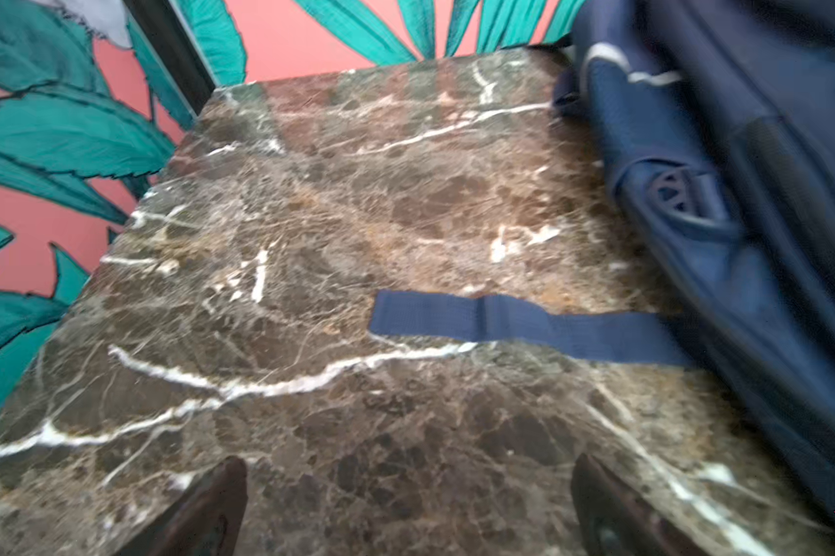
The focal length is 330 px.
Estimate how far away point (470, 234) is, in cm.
20.5
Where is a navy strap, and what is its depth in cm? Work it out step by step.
Position in the image: (630, 337)
Opposite edges: (374, 306), (677, 343)
Size in the image = √((677 − 374)² + (343 − 306)²) = 305 px
Real size ≈ 14.8 cm
Distance = focal length × real size / size in the image = 330 × 14.8 / 305 = 16.0 cm
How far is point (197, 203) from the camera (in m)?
0.26
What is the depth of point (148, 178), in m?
0.33
